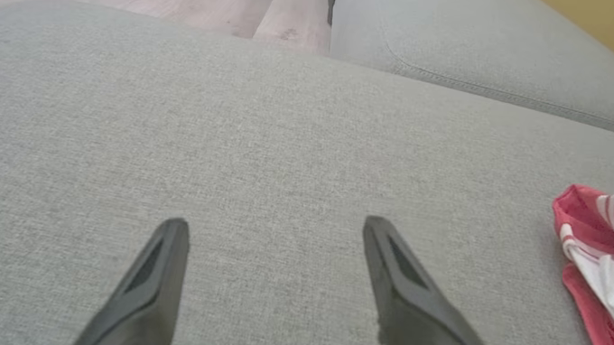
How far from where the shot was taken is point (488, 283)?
0.237 meters

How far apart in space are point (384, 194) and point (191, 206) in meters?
0.116

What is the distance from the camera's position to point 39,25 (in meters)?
0.376

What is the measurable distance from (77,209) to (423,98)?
0.315 m

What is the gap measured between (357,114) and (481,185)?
10.6 centimetres

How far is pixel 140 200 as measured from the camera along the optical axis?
0.225m

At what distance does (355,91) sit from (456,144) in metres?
0.100

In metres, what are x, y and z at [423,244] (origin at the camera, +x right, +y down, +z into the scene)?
(0.064, 0.040, 0.248)

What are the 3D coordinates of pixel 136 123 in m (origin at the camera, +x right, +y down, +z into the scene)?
(-0.108, -0.031, 0.276)

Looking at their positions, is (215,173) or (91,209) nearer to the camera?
(91,209)

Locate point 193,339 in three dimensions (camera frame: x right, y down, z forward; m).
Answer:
(-0.047, 0.069, 0.177)

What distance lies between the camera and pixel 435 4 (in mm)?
847

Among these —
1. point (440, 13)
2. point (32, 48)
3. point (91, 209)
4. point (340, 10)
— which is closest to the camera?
point (91, 209)

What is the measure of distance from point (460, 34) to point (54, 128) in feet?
2.108

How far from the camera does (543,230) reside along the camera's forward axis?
28.3 centimetres

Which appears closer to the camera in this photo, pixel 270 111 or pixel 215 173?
pixel 215 173

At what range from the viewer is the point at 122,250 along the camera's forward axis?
7.83 inches

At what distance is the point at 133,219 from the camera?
8.43 inches

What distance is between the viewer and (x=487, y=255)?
25.3 centimetres

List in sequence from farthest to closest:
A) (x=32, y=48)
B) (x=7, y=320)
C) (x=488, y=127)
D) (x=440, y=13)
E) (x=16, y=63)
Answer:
1. (x=440, y=13)
2. (x=488, y=127)
3. (x=32, y=48)
4. (x=16, y=63)
5. (x=7, y=320)

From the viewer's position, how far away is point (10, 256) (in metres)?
0.184

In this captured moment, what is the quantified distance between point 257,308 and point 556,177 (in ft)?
0.855

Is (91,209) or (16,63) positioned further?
(16,63)
